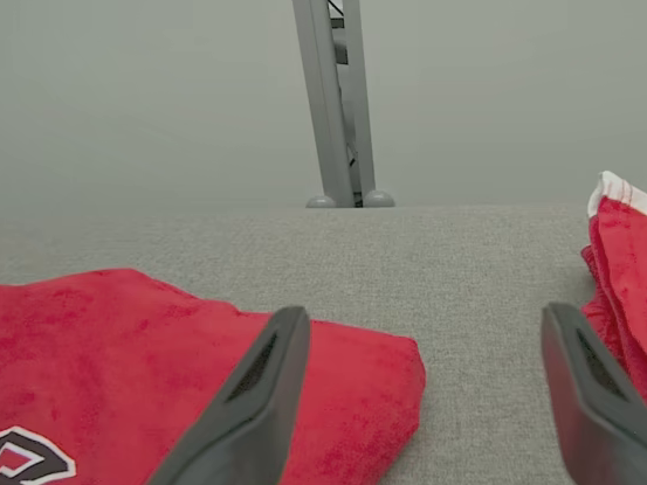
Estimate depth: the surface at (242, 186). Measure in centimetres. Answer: 72.5 centimetres
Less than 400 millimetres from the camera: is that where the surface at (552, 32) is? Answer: No
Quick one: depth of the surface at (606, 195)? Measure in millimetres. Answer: 259 millimetres
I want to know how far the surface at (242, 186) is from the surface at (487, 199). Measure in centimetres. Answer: 29.9 centimetres
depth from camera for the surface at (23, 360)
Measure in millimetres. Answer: 242 millimetres
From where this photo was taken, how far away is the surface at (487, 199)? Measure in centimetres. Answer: 69.1 centimetres
